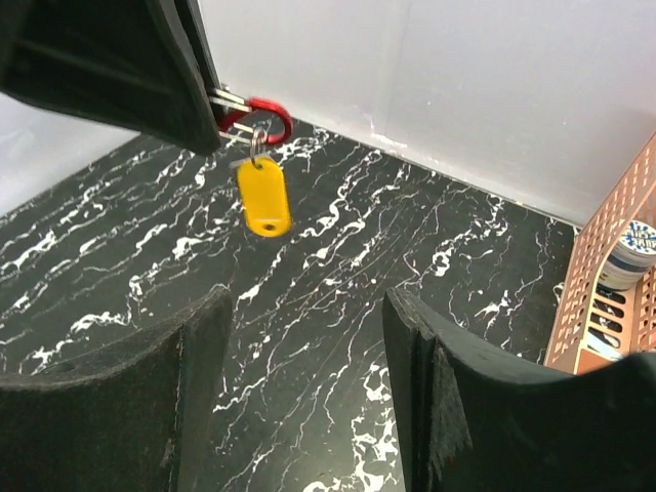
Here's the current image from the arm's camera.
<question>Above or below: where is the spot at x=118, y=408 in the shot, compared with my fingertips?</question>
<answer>Below.</answer>
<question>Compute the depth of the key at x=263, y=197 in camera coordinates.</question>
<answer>About 19.9 centimetres.</answer>
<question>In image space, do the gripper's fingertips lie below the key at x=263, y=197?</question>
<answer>Yes.</answer>
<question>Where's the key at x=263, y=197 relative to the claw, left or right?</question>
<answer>Left.</answer>
